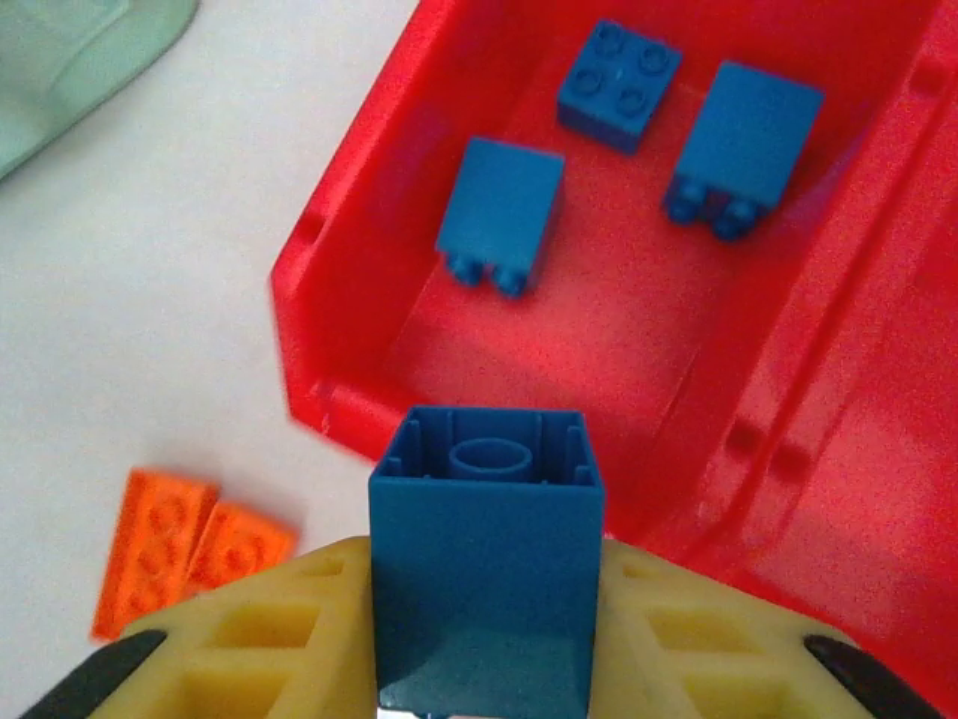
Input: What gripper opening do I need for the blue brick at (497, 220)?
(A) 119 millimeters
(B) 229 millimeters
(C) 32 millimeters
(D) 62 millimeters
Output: C
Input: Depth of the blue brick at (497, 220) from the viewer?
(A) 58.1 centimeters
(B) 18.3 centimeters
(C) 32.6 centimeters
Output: B
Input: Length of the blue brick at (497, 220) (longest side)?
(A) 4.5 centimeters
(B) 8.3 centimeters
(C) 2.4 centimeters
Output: A
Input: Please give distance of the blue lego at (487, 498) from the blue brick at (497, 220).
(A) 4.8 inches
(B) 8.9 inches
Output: A
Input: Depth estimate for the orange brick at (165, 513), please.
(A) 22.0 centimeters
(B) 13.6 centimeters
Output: A
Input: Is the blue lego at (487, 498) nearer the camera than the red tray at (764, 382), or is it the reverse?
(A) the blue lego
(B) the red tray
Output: A
